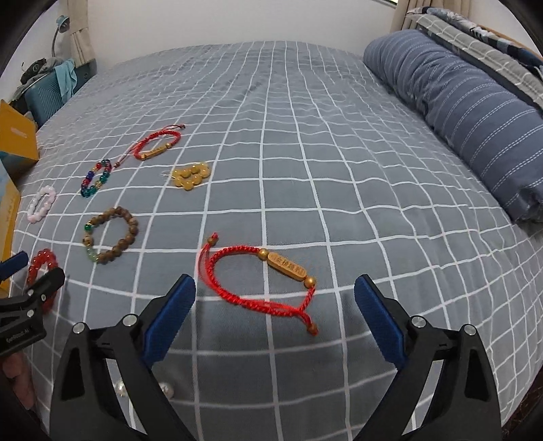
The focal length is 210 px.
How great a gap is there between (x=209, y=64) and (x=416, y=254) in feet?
2.688

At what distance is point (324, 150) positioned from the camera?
0.247 metres

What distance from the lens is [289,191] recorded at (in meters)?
0.191

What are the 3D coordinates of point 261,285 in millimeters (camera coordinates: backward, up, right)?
(-136, -43, -10)

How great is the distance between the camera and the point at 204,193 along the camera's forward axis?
18.3 centimetres

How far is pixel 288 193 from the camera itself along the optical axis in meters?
0.190

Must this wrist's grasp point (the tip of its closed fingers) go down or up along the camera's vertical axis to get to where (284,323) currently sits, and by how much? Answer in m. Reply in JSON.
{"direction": "down", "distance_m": 0.029}

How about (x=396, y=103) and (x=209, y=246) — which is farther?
(x=396, y=103)

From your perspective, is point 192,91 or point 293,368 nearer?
point 293,368

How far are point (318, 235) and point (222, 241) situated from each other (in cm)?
7.5

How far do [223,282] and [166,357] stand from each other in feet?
0.222

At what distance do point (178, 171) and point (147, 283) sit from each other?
0.124 metres

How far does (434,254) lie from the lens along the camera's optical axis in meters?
0.162

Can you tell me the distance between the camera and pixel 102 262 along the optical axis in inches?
5.04

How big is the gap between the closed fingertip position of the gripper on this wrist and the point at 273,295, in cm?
1.4

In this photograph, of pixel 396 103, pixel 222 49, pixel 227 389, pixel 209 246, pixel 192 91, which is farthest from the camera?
pixel 222 49

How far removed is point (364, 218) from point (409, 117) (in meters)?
0.441

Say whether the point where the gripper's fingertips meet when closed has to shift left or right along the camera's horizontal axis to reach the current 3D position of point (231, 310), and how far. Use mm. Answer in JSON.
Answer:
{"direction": "left", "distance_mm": 30}

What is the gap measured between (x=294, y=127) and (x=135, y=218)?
242 millimetres

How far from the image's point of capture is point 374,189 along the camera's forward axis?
206 millimetres

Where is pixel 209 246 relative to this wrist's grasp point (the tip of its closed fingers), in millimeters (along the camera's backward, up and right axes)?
(-19, 17, -51)

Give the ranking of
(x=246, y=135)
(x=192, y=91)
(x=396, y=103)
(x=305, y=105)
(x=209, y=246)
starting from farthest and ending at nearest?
(x=396, y=103), (x=192, y=91), (x=305, y=105), (x=246, y=135), (x=209, y=246)

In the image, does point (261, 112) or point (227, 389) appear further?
point (261, 112)

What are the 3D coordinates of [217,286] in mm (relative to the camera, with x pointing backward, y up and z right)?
(-128, -43, -39)

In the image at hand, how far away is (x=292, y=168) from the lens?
215 mm

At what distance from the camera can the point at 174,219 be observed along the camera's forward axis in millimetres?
163

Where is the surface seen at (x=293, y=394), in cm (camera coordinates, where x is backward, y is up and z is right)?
(-9.6, -10.7, 1.0)
